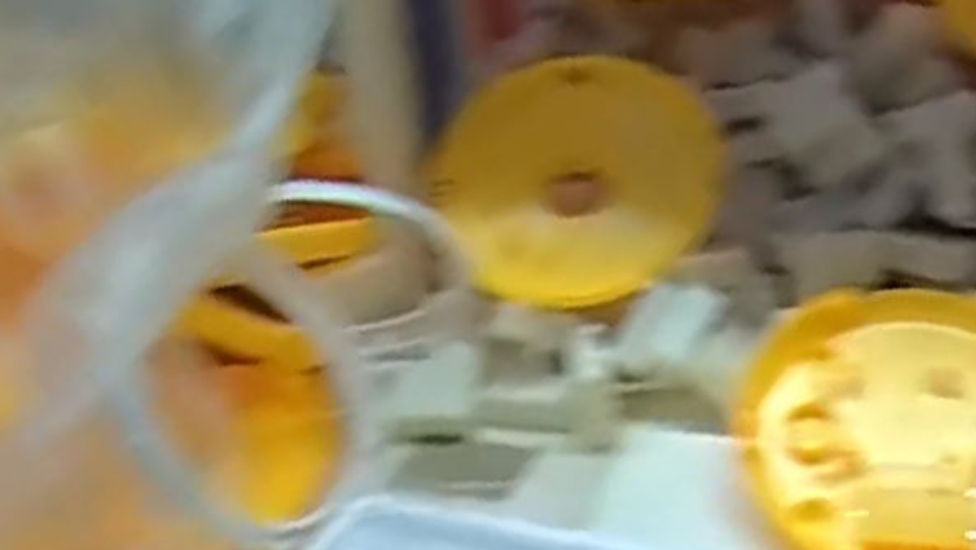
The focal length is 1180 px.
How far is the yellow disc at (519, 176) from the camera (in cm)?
76.0
